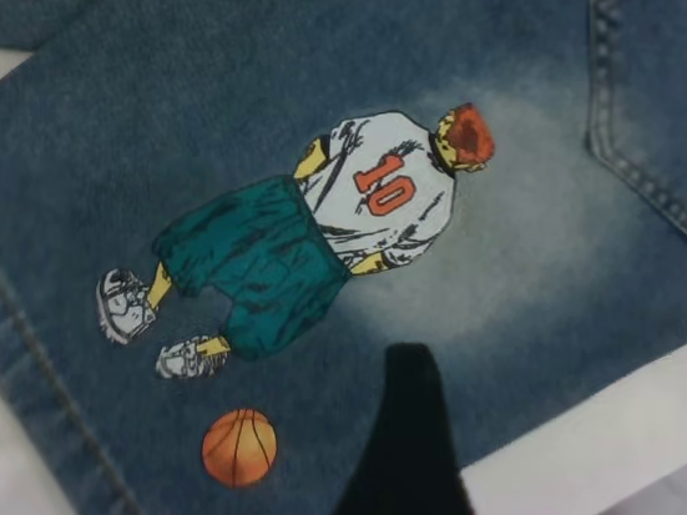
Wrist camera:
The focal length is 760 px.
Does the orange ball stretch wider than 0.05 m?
no

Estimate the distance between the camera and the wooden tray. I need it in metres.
There isn't a wooden tray in this view.

